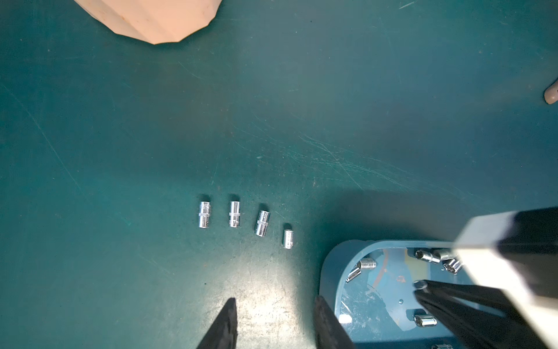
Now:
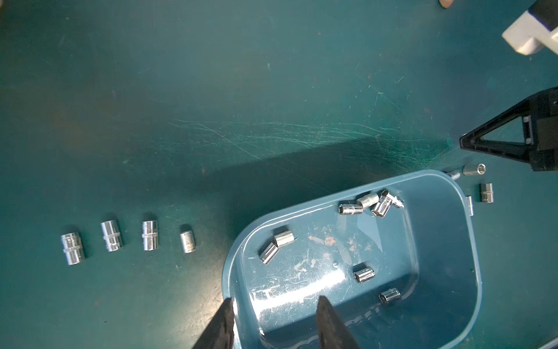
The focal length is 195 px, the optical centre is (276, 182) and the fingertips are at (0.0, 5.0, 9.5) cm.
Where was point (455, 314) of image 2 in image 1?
out of view
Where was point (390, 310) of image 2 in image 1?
out of view
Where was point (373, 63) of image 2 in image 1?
[473, 134]
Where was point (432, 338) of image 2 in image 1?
out of view
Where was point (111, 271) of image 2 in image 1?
[222, 243]
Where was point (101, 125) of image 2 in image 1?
[250, 123]
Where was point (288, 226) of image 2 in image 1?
[371, 254]
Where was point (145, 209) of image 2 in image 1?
[262, 200]
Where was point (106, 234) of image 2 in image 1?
[232, 212]
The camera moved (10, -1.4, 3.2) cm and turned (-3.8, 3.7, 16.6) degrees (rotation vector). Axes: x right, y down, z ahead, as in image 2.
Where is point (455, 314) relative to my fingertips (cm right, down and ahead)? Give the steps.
Same point in image 1: out of view, so can't triangulate
Depth by eye ≈ 20.3 cm
Right of the camera ≈ 18.7 cm
Down from the camera ≈ 12.9 cm
From the fingertips = (right, down, depth) - fingertips = (18.7, 12.9, 20.3) - (0.0, 5.0, 9.5) = (18.7, 7.9, 10.8) cm
Would the fingertips close on that exact spot? no
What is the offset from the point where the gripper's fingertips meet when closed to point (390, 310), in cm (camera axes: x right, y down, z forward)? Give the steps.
Same point in image 1: out of view, so can't triangulate
Depth by eye ≈ 23.3 cm
Right of the camera ≈ 13.7 cm
Down from the camera ≈ 14.3 cm
From the fingertips = (right, down, depth) - fingertips = (13.7, 14.3, 23.3) - (0.0, 5.0, 9.5) = (13.7, 9.3, 13.8) cm
Would the fingertips close on that exact spot? no
